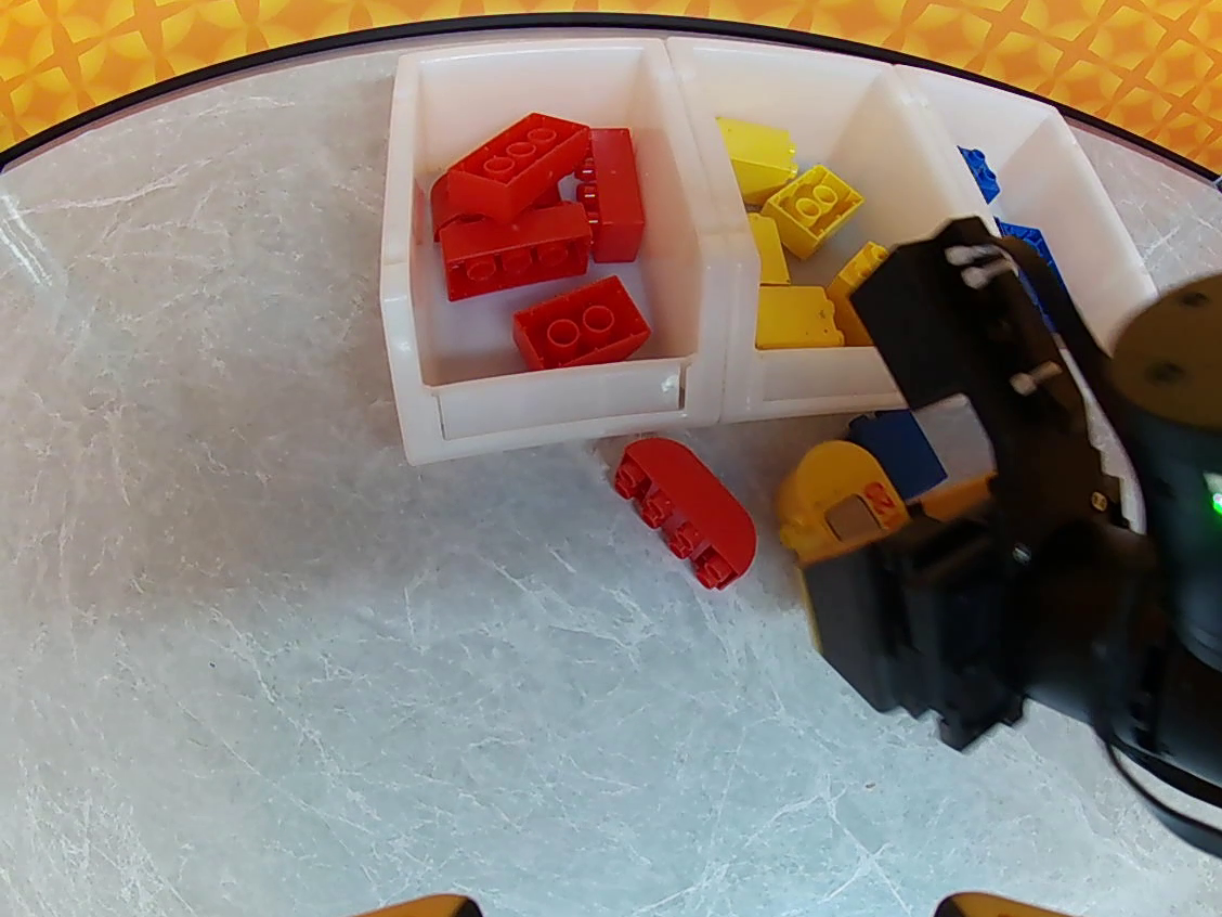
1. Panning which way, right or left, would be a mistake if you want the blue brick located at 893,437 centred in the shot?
Left.
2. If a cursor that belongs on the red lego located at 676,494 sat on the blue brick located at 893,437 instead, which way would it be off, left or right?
Right.
